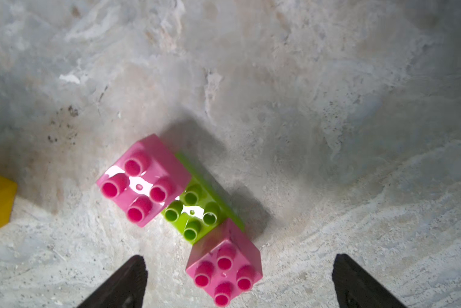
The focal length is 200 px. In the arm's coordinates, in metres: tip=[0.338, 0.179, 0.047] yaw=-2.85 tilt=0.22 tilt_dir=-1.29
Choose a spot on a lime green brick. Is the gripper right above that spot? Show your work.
Lime green brick: pixel (199, 210)
Spot straight below the gripper: (237, 243)
Gap right in the picture: about -0.022 m
Gap up in the picture: about 0.010 m
Picture right, in the arm's axes = (cos(yaw), sin(yaw)) = (cos(-2.85), sin(-2.85)) = (-0.958, -0.287)
Picture up, in the arm's axes = (-sin(yaw), cos(yaw)) = (0.287, -0.958)
Move = gap right * picture right + gap up * picture up = -0.022 * (-0.958, -0.287) + 0.010 * (0.287, -0.958) = (0.024, -0.003) m
Goal = tip + move = (0.338, 0.179) + (0.024, -0.003) = (0.362, 0.176) m
Distance to move = sqrt(0.024^2 + (-0.003)^2) = 0.024 m
Lined up (within 0.02 m)? 0.024 >= 0.02, so no
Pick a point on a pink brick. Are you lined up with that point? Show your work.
Pink brick: pixel (147, 177)
Spot straight below the gripper: (237, 243)
Gap right in the picture: about -0.044 m
Gap up in the picture: about 0.035 m
Picture right, in the arm's axes = (cos(yaw), sin(yaw)) = (cos(-2.85), sin(-2.85)) = (-0.958, -0.287)
Picture up, in the arm's axes = (-sin(yaw), cos(yaw)) = (0.287, -0.958)
Move = gap right * picture right + gap up * picture up = -0.044 * (-0.958, -0.287) + 0.035 * (0.287, -0.958) = (0.052, -0.021) m
Goal = tip + move = (0.338, 0.179) + (0.052, -0.021) = (0.390, 0.158) m
Distance to move = sqrt(0.052^2 + (-0.021)^2) = 0.056 m
Lined up (within 0.02 m)? 0.056 >= 0.02, so no
